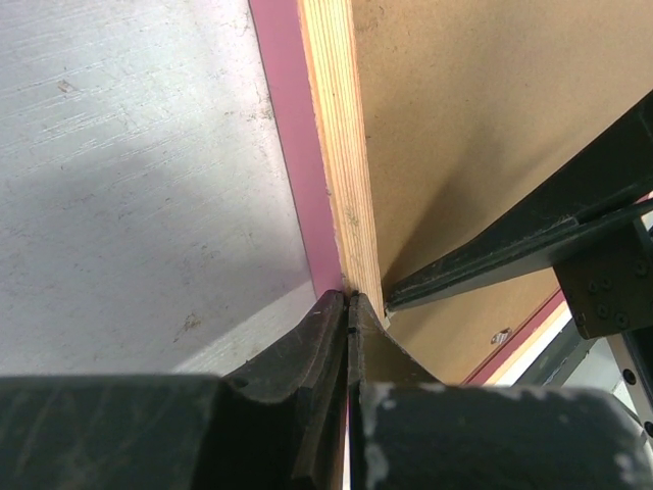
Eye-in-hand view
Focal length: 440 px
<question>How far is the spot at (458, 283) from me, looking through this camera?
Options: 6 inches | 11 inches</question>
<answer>6 inches</answer>
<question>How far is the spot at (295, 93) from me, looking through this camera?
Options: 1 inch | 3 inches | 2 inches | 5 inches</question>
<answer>5 inches</answer>
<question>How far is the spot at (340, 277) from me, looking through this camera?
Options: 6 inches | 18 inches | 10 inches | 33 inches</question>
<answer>6 inches</answer>
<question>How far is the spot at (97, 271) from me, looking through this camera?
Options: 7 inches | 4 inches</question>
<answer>4 inches</answer>
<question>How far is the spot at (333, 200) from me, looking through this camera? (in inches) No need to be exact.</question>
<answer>5 inches</answer>
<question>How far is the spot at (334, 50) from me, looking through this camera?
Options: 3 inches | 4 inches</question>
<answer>4 inches</answer>
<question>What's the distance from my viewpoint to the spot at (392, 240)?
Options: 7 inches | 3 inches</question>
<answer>7 inches</answer>
